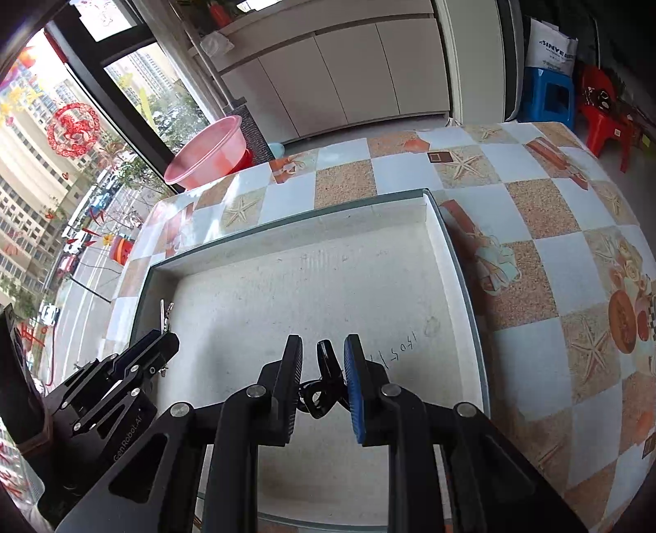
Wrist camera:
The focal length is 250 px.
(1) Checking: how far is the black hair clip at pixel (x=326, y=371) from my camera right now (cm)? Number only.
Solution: 11.8
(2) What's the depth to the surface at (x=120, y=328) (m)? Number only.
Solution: 0.259
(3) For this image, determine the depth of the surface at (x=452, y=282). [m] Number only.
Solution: 0.141
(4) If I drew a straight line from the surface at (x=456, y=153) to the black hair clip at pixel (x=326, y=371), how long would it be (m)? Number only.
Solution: 0.246
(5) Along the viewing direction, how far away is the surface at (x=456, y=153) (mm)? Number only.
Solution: 214
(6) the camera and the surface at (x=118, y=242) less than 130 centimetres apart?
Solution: yes
